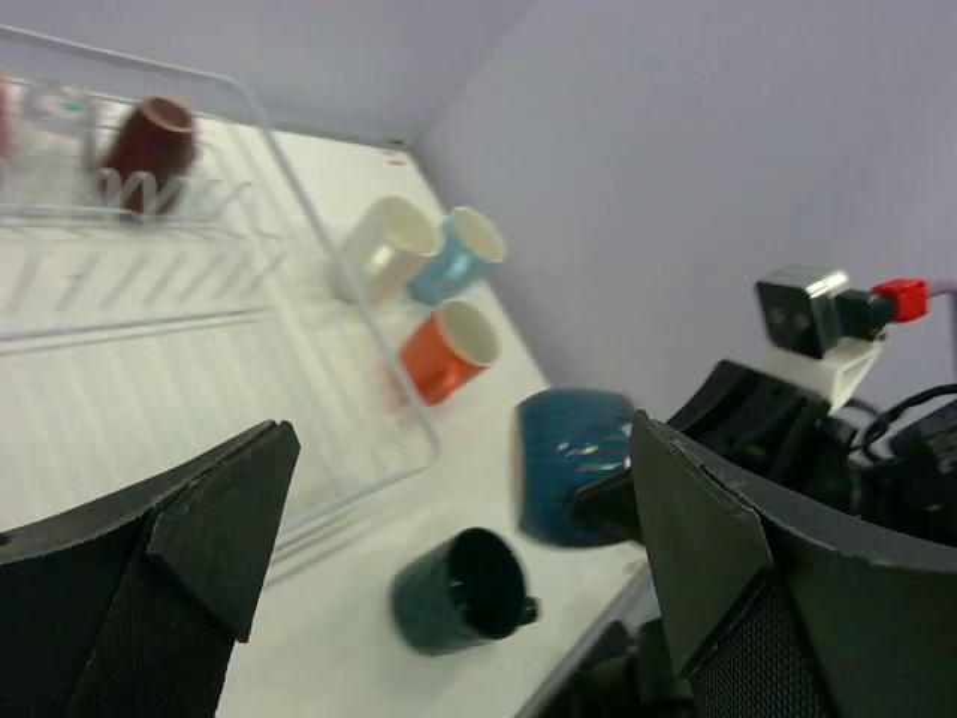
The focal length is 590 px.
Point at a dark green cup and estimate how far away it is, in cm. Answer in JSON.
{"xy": [440, 584], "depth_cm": 44.5}
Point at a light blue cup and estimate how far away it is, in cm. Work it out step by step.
Position in the image: (473, 250)
Edge pixels: (415, 298), (491, 222)
Size in pixels = sqrt((491 - 415)**2 + (298 - 222)**2) = 107 px
Physical size ~ 13.5 cm
Distance = focal length * physical size / size in pixels = 590 * 13.5 / 107 = 74.4 cm
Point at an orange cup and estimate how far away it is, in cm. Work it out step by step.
Position in the image: (453, 344)
Edge pixels: (410, 375), (486, 319)
Size in pixels = sqrt((486 - 410)**2 + (375 - 319)**2) = 94 px
Physical size ~ 10.2 cm
Distance = focal length * physical size / size in pixels = 590 * 10.2 / 94 = 64.0 cm
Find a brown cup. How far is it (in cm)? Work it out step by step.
Position in the image: (154, 142)
Edge pixels: (126, 208), (179, 102)
Size in pixels = sqrt((179 - 126)**2 + (208 - 102)**2) = 119 px
Physical size ~ 10.1 cm
Distance = focal length * physical size / size in pixels = 590 * 10.1 / 119 = 50.1 cm
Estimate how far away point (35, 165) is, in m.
0.439
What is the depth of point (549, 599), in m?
0.624
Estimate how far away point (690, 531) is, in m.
0.106
